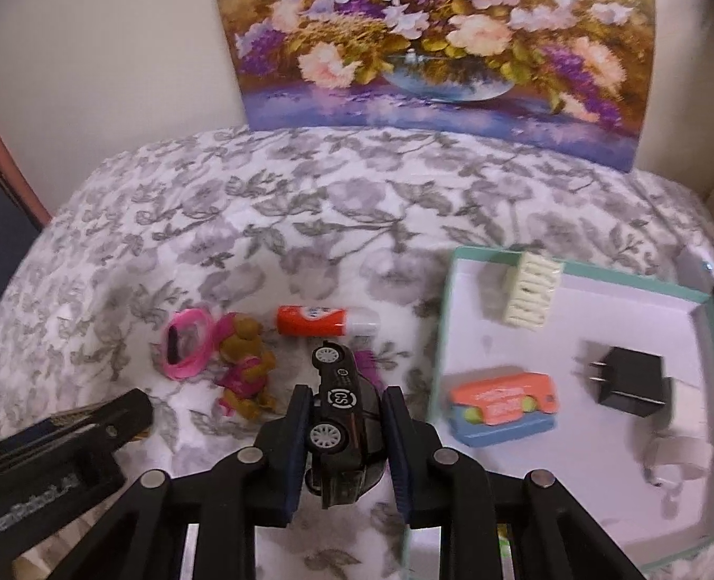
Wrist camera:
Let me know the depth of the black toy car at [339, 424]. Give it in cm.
The depth is 9.7 centimetres.

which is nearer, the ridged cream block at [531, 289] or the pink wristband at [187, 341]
It looks like the ridged cream block is nearer.

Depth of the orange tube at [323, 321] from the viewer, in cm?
About 23.0 centimetres from the camera.

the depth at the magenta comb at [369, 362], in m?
It's about 0.219 metres away.

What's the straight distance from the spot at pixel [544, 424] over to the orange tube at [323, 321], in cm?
roughly 16.7 centimetres

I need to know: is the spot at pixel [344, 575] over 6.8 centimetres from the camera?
yes

